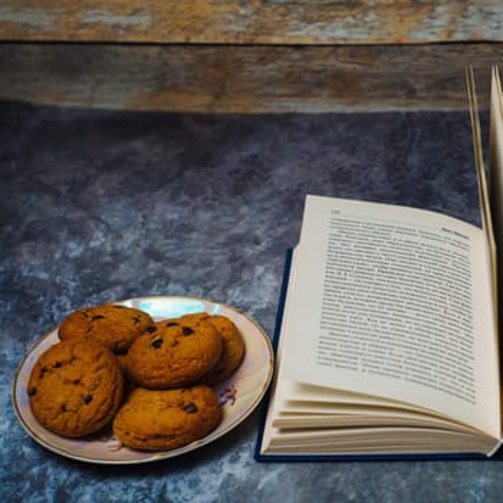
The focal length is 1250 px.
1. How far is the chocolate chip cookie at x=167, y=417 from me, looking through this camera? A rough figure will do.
68 cm
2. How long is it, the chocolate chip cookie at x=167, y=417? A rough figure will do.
6 cm
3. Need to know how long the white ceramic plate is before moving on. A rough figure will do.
15 cm
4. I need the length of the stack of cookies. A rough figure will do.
12 cm
